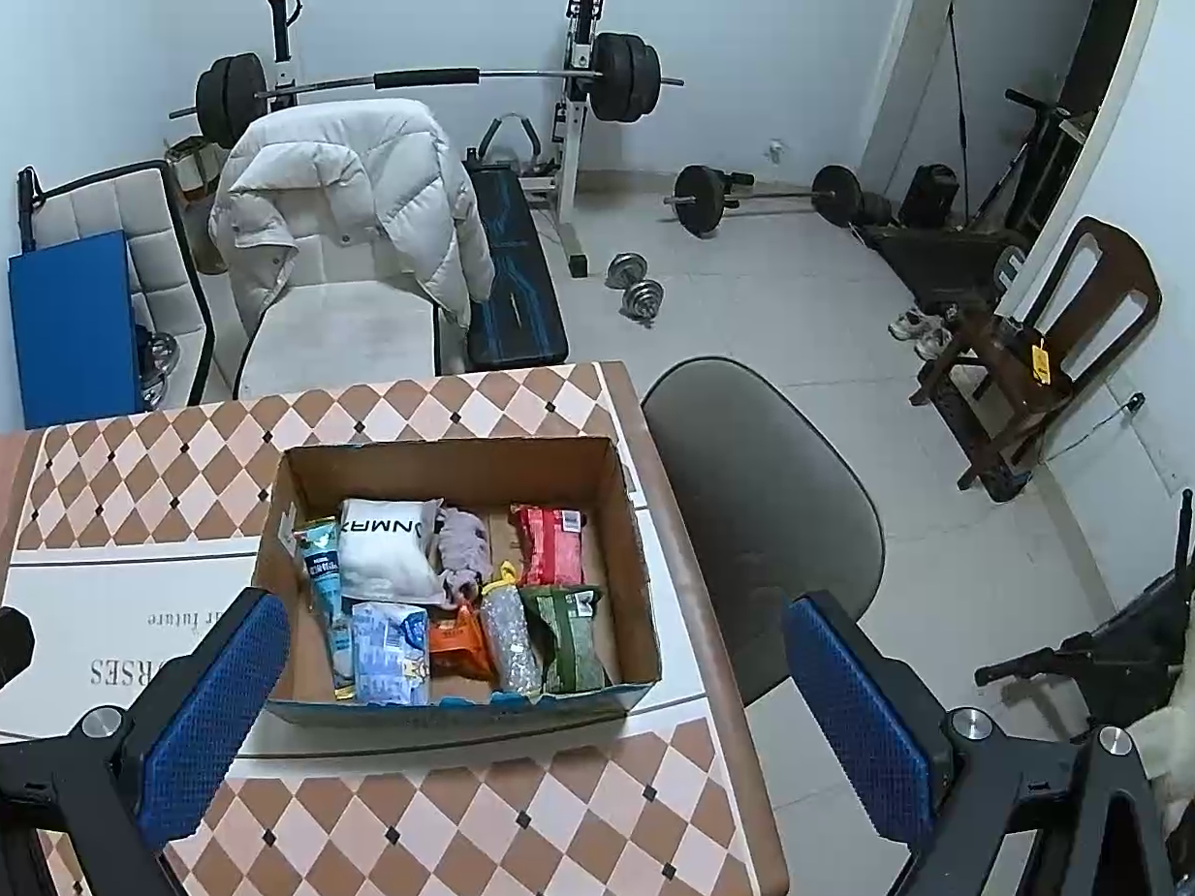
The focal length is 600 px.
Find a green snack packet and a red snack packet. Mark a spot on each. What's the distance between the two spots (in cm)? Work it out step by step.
Green snack packet: at (563, 610), depth ≈ 51.9 cm
Red snack packet: at (547, 532), depth ≈ 58.8 cm
Gap across the image ≈ 6.2 cm
Depth gap = 58.8 − 51.9 = 6.9 cm
Straight-line distance = √(gap across the image² + depth gap²) = √(6.2² + 6.9²) = 9.3 cm
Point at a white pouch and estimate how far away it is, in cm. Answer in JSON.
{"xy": [385, 536], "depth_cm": 54.5}
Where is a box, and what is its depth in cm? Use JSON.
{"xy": [482, 475], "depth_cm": 61.2}
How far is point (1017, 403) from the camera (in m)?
1.318
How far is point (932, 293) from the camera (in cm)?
210.1
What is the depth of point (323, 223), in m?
1.207
